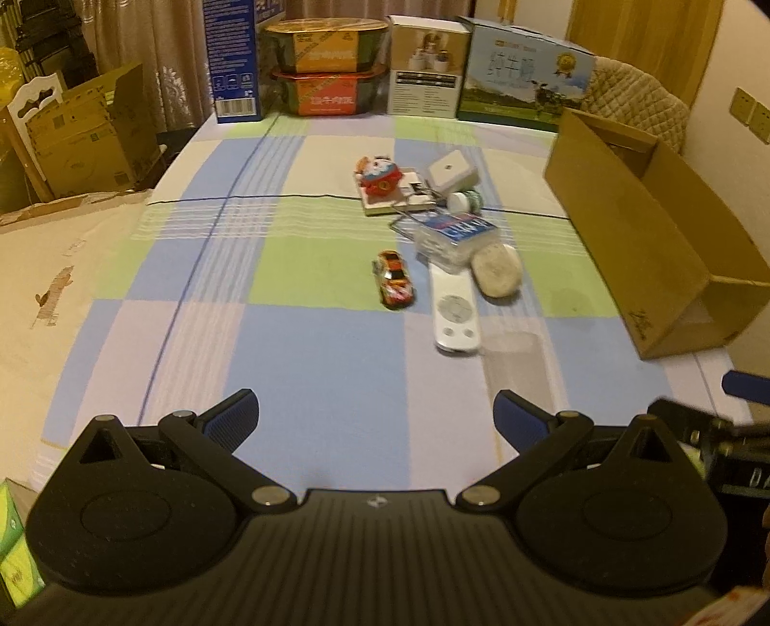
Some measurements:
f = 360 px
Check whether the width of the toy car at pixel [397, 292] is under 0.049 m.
yes
